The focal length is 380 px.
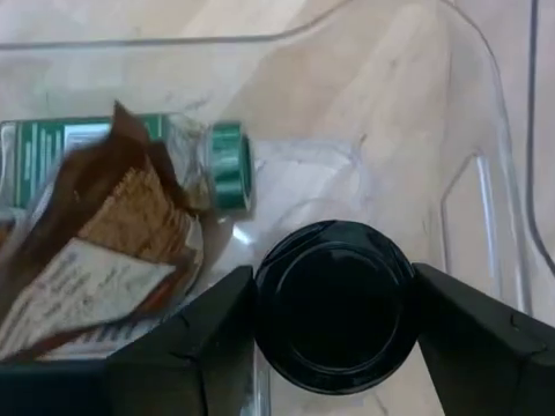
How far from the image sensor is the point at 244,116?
8.39 inches

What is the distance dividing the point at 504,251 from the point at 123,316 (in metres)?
0.195

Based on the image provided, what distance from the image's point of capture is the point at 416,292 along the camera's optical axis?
3.64 inches

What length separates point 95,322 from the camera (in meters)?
0.122

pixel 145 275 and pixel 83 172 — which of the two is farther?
pixel 145 275

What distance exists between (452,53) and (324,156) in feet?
0.321

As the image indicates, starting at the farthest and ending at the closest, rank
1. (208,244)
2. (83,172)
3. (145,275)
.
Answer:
(208,244)
(145,275)
(83,172)

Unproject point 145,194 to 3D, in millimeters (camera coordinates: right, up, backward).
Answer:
(-37, 4, -106)

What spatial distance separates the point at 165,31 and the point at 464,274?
0.218 meters

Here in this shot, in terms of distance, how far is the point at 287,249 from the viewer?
0.096 m

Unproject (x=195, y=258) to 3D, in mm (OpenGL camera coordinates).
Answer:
(-35, -22, -164)

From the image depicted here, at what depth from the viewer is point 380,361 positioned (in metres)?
0.091

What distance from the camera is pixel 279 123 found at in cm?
21.2

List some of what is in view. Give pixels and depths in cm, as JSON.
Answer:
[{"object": "black cap", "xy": [339, 303], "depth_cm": 9.3}, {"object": "green-capped bottle", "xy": [229, 168], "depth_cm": 16.4}]

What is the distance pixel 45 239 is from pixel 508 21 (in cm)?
25.7

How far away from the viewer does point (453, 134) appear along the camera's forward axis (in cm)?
21.0

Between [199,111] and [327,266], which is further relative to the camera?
[199,111]

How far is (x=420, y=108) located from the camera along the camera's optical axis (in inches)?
8.33
